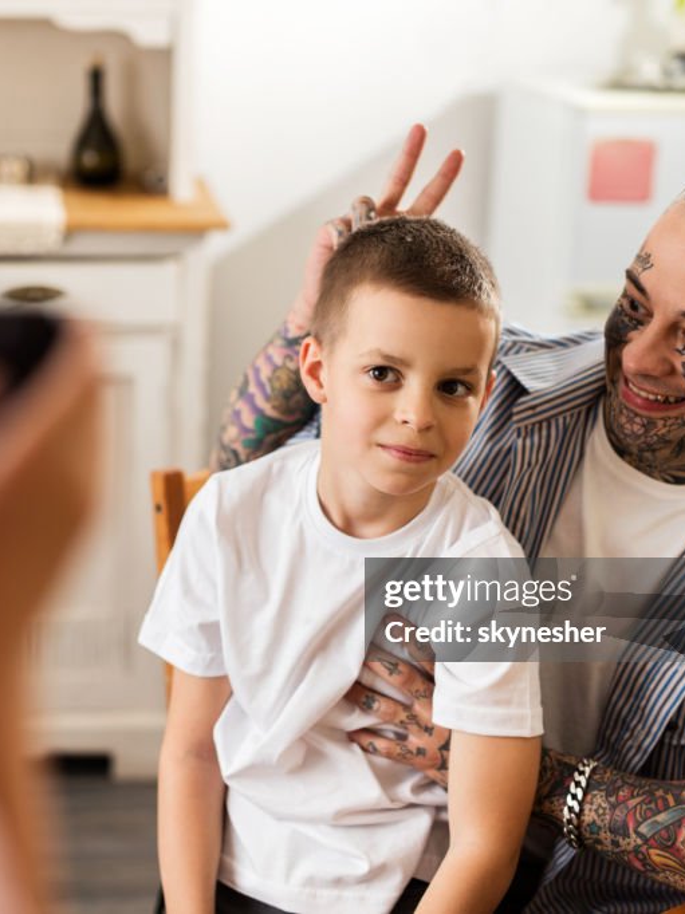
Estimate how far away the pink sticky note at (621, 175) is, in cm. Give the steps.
Edges: (587, 171), (654, 171)
True span ≈ 13.2 cm
Span in pixels = 654 - 587 = 67 px
Focal length ≈ 1330 px
Depth = focal length × true span / span in pixels = 1330 × 13.2 / 67 = 262.0 cm
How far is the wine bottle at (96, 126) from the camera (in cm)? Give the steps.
Edges: (96, 62), (96, 189)
True span ≈ 25.8 cm
Span in pixels = 189 - 62 = 127 px
Depth = focal length × true span / span in pixels = 1330 × 25.8 / 127 = 270.2 cm
